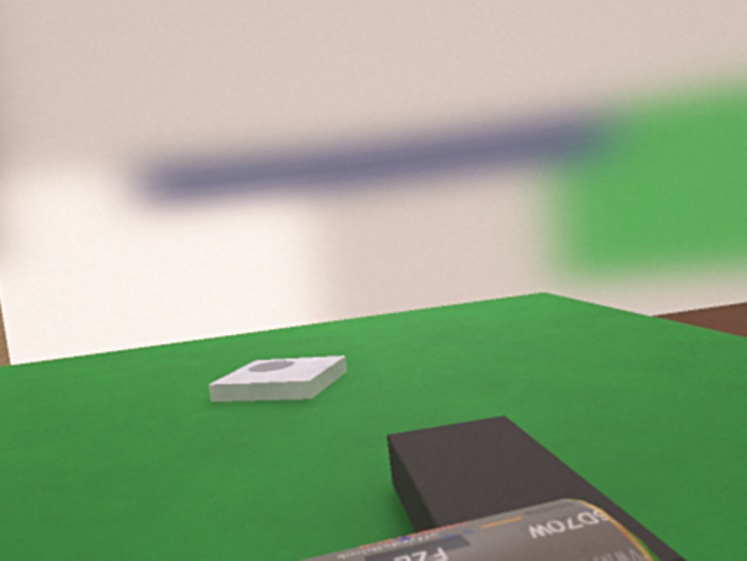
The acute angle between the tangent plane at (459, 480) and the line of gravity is 90 deg.
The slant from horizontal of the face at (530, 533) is 2 deg.
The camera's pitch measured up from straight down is 85 deg.
